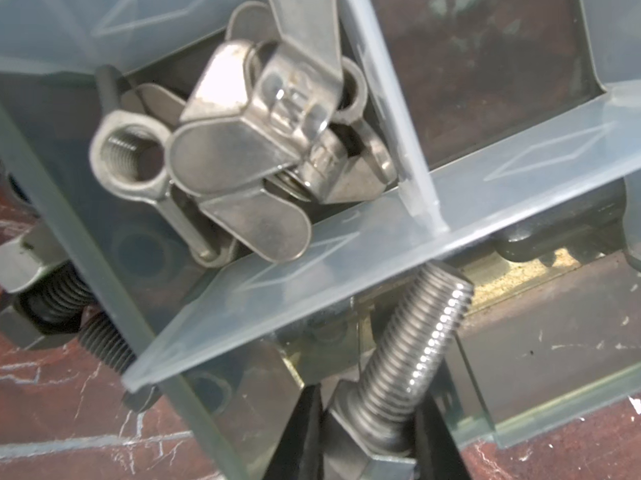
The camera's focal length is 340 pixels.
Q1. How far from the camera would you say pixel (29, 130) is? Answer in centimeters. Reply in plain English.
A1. The estimated depth of pixel (29, 130) from the camera is 8.3 cm.

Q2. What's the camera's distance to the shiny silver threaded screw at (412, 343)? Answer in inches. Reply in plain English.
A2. The shiny silver threaded screw at (412, 343) is at a depth of 3.2 in.

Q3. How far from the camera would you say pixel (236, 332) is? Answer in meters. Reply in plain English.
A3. In this image, the depth of pixel (236, 332) is roughly 0.077 m.

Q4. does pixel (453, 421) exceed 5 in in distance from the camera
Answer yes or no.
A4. no

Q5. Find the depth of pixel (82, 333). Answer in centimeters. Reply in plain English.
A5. The depth of pixel (82, 333) is 13.6 cm.

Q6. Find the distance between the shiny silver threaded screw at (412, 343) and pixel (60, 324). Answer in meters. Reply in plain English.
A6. In the real scene, the shiny silver threaded screw at (412, 343) and pixel (60, 324) are separated by 0.119 m, point to point.

